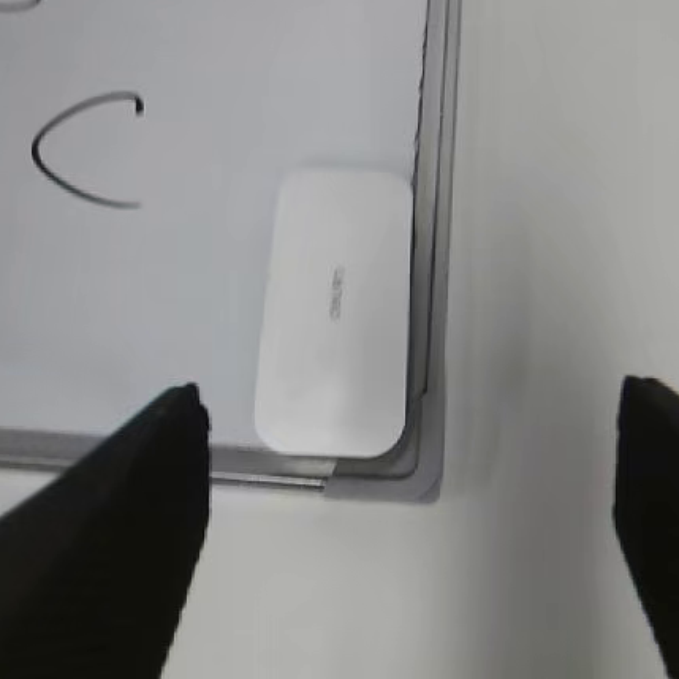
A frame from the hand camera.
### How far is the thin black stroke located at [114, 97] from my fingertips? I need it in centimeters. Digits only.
33.6

